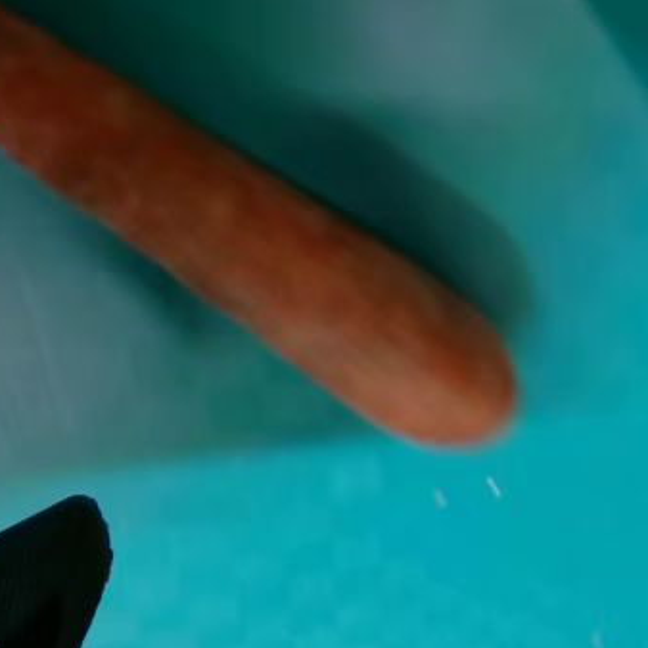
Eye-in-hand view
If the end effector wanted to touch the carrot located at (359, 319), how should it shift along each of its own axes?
0.2 inches to the left / 1.2 inches up / 0.6 inches forward
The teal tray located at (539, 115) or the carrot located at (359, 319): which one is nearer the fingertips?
The carrot
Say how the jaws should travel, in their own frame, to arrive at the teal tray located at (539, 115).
1.0 inches to the right / 2.2 inches up / 1.8 inches forward
